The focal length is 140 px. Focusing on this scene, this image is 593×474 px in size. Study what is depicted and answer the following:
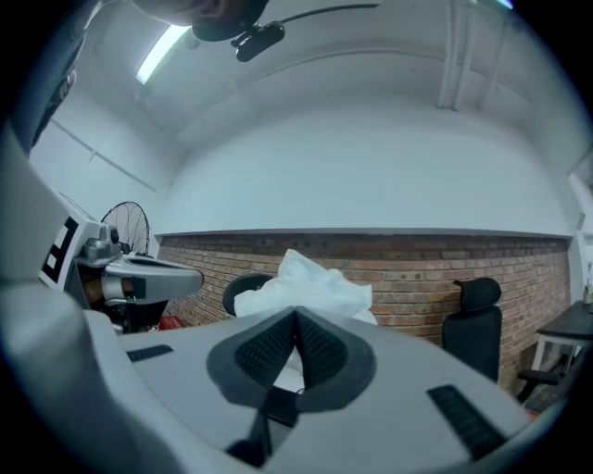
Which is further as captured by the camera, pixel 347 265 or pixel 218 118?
pixel 218 118

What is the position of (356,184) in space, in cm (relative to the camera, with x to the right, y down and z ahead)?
(33.4, -31.2, 74.4)

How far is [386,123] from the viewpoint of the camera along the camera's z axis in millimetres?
817

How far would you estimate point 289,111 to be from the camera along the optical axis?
1264 mm

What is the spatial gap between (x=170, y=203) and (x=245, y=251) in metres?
1.72

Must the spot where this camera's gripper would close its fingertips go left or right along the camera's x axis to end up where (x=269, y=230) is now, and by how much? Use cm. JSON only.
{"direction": "left", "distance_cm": 17.9}

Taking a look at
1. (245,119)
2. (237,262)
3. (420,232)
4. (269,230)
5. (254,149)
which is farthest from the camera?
(245,119)

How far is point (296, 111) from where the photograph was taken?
122.5cm

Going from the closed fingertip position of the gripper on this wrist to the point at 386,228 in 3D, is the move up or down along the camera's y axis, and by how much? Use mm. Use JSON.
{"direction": "up", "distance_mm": 105}

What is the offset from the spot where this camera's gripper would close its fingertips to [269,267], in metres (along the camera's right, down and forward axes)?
(-0.187, 0.137, 0.795)

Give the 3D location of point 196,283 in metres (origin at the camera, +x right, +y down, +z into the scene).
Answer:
(-0.117, 0.052, 0.136)

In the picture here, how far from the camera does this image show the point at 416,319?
1.743ft

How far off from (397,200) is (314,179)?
502 mm

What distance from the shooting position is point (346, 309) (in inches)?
4.45

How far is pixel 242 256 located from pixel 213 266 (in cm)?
33.1

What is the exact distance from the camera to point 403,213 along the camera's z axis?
60.9 centimetres

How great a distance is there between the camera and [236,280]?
45.8 centimetres

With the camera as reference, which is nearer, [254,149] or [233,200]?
[233,200]

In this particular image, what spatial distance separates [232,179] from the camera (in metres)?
1.15

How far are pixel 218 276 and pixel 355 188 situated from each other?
3.883 feet

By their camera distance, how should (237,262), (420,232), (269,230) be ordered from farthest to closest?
1. (237,262)
2. (269,230)
3. (420,232)

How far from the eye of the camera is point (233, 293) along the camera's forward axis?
43.9cm

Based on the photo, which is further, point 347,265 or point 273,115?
point 273,115

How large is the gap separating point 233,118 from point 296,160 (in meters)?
1.54

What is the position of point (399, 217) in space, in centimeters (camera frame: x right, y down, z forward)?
(51.2, -10.9, 61.1)

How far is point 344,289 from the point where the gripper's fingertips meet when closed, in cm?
5.4

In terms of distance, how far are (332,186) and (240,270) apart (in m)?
0.85
